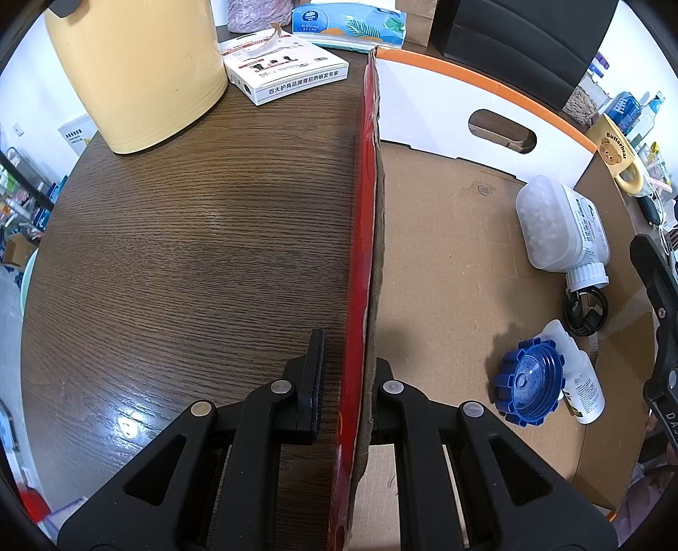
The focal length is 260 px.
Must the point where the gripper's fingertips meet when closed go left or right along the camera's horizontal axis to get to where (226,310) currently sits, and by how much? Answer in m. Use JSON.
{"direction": "left", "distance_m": 0.059}

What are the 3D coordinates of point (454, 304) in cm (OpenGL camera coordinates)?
(6.8, -2.0, -14.0)

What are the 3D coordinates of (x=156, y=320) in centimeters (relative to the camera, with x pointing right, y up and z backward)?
(-10.5, -3.0, -12.4)

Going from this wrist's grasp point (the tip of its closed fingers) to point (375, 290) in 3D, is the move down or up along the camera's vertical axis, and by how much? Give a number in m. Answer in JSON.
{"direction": "up", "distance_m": 0.029}

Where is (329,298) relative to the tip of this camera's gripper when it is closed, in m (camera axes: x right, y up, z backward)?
(-0.004, 0.019, -0.006)

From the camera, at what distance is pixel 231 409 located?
2.78 inches

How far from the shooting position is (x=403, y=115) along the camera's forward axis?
15.0 cm

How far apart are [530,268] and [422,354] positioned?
0.109m

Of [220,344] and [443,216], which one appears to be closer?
[220,344]

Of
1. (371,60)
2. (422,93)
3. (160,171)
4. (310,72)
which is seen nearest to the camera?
(371,60)

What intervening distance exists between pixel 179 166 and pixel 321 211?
117mm

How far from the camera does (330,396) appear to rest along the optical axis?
121 mm

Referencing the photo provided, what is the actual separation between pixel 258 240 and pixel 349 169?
0.250 ft

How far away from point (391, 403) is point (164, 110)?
0.785 feet

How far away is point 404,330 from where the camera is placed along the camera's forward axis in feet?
0.438

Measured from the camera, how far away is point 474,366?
0.129 meters

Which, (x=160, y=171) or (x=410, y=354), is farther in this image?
(x=160, y=171)

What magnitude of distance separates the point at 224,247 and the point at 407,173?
12.7 cm

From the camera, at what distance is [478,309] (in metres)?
0.140

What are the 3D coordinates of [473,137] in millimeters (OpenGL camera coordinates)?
(100, 97, -157)

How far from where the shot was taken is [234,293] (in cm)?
13.4

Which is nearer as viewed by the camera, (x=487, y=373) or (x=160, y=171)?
(x=487, y=373)

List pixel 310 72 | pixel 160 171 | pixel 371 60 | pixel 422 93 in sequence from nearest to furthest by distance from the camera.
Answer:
1. pixel 371 60
2. pixel 422 93
3. pixel 160 171
4. pixel 310 72

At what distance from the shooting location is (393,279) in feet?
0.467

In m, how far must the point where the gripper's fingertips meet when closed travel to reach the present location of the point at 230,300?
0.060

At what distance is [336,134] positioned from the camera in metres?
0.176

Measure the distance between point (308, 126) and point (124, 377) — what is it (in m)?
0.217
